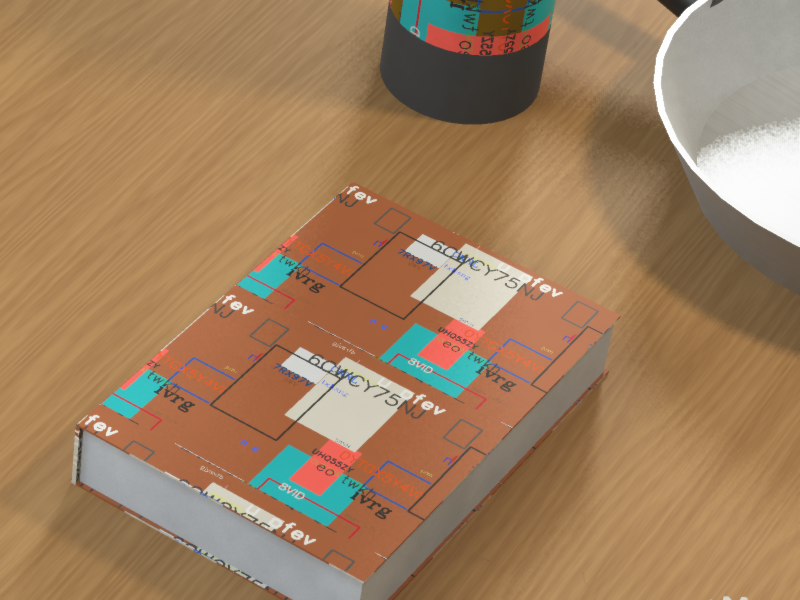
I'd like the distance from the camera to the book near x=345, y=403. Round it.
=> Approx. 1.3m
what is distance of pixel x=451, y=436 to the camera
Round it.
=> Approx. 1.3m
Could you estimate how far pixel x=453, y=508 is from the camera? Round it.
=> Approx. 1.3m
